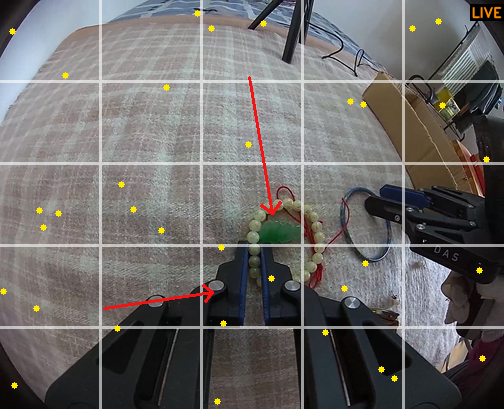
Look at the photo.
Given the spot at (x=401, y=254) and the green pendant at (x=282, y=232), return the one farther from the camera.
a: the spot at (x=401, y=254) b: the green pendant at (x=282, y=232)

a

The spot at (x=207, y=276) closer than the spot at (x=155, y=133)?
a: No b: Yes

b

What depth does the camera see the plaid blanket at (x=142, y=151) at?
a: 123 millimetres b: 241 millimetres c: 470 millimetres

a

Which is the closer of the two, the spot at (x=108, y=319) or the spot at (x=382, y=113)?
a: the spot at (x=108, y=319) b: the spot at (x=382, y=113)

a

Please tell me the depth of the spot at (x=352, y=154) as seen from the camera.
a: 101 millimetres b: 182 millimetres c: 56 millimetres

b

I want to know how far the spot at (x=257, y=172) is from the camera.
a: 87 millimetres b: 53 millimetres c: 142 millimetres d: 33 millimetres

c

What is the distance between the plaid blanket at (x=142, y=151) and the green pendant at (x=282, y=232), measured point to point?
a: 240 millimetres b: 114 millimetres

b

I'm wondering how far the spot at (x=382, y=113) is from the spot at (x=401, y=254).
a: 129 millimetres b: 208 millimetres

b

